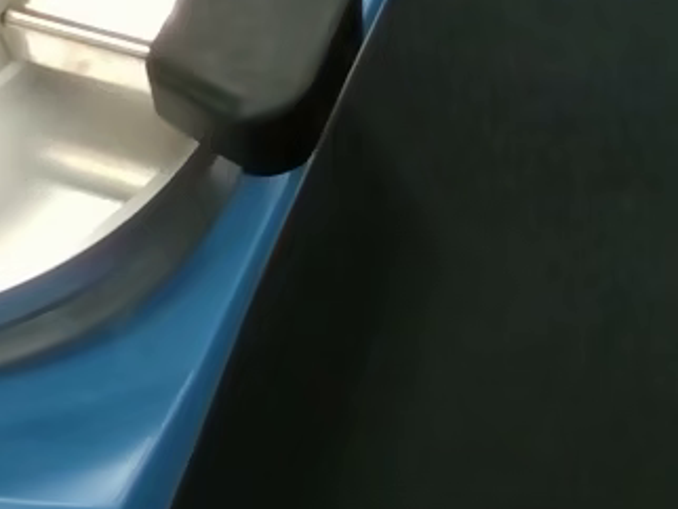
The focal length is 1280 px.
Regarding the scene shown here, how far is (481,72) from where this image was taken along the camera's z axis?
0.37 meters

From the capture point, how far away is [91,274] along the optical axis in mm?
247

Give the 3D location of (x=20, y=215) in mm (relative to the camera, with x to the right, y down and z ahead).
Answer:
(-61, -7, 242)

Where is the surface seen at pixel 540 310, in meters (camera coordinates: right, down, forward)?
(0.051, 0.014, 0.332)

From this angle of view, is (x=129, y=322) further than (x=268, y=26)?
Yes

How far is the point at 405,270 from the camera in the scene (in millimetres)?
340

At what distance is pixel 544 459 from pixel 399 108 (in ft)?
0.37

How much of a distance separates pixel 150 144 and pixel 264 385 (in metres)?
0.10

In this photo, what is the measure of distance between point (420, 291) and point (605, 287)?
47 mm

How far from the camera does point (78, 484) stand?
0.25 meters

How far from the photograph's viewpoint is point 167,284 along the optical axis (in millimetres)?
273

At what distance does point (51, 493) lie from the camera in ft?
0.82

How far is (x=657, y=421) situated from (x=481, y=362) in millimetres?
44

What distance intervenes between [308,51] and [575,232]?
0.14 m

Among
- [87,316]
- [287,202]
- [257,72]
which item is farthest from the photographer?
[287,202]

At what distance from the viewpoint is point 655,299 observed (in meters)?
0.33

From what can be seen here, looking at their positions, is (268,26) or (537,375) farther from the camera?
(537,375)

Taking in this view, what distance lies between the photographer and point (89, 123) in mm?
250

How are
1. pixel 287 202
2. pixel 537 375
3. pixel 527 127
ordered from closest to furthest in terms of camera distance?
pixel 287 202, pixel 537 375, pixel 527 127

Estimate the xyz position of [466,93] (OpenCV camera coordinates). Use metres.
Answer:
(0.036, -0.046, 0.369)

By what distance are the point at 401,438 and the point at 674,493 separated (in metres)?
0.07

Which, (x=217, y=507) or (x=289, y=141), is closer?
(x=289, y=141)

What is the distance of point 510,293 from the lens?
335 mm
